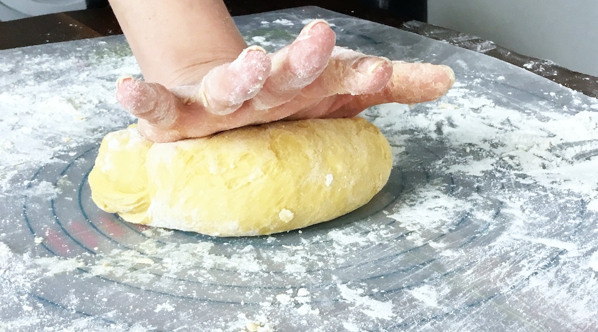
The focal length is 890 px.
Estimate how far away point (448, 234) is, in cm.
47.4
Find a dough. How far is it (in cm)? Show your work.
Pixel: (242, 177)
Edges: (91, 187), (390, 165)
Size in pixels = √((390 - 91)² + (187 - 165)²) = 300 px
Real size ≈ 16.0 cm
Distance = focal length · real size / size in pixels = 890 · 16.0 / 300 = 47.5 cm
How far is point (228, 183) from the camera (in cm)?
46.7
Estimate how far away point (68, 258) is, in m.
0.458
